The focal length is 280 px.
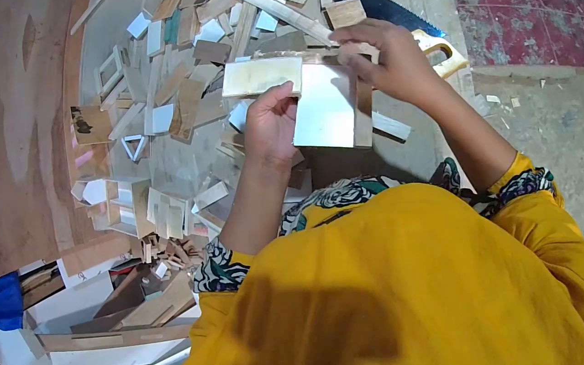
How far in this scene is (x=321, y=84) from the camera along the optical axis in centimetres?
35.3

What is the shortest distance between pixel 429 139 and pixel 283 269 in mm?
388

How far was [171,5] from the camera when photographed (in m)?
0.578

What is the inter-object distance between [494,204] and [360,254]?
203 millimetres

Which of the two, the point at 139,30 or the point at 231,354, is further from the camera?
the point at 139,30

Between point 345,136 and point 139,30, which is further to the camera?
point 139,30

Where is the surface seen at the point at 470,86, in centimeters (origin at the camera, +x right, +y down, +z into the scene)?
(34.1, -19.7, 44.8)

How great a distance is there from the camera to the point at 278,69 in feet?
1.103

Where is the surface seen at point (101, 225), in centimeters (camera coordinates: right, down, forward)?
(-64.4, 12.5, 77.8)

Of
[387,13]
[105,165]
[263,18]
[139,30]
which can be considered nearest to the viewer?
[387,13]

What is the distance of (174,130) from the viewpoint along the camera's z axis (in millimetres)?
615

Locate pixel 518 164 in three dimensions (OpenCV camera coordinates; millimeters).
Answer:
(273, -29, 260)

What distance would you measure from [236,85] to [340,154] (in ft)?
0.915

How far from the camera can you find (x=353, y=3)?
0.470 meters

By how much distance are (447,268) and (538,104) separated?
4.480ft

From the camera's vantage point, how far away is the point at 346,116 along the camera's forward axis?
1.127 ft

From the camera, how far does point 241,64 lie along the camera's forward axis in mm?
344

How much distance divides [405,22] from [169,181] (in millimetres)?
644

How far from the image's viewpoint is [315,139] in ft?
1.136

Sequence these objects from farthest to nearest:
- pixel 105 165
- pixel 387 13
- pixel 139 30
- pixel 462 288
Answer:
pixel 105 165
pixel 139 30
pixel 387 13
pixel 462 288

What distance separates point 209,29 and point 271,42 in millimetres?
167

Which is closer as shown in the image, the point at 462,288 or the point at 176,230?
the point at 462,288

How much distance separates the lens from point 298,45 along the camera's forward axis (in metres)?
0.514
